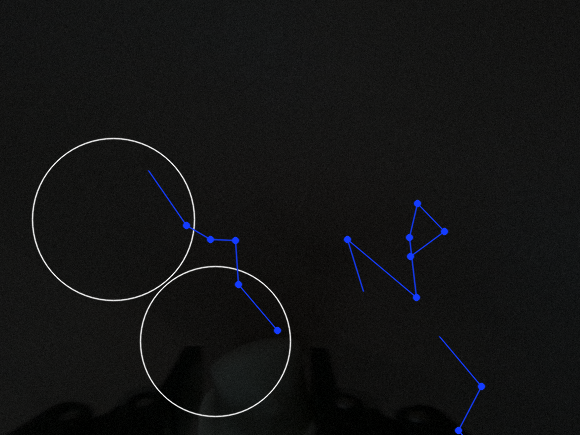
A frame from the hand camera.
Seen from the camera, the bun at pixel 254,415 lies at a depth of 12.7 centimeters.
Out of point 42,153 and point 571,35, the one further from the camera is point 42,153.
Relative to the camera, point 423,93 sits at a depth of 13.7 centimeters.
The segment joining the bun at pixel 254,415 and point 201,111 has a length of 10.9 centimeters.
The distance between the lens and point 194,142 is 15.6 centimeters.
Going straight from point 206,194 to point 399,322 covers 9.0 centimeters.
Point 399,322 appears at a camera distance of 15.4 centimeters.
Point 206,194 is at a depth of 15.9 centimeters.
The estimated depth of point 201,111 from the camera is 15.3 centimeters.
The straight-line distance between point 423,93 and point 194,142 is 8.5 centimeters.
